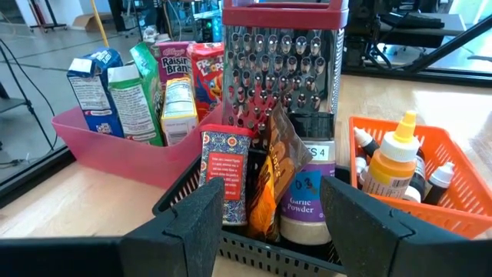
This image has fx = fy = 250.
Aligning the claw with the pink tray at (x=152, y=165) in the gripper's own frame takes 11.5 centimetres left and 6.2 centimetres down.
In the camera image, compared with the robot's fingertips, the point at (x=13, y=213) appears lower.
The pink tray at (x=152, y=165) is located 19.9 centimetres from the end effector's fingertips.
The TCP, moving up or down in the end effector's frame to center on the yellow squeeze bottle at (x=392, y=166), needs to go 3.4 centimetres down.
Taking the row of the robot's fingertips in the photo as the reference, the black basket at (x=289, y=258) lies below it.
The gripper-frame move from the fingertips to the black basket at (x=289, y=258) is 1.9 centimetres right, 8.3 centimetres down and 4.0 centimetres forward.
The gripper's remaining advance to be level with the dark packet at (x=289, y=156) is 5.3 centimetres.
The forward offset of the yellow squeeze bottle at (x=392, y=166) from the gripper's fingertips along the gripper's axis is 8.9 centimetres.
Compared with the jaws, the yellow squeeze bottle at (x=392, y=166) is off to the right.
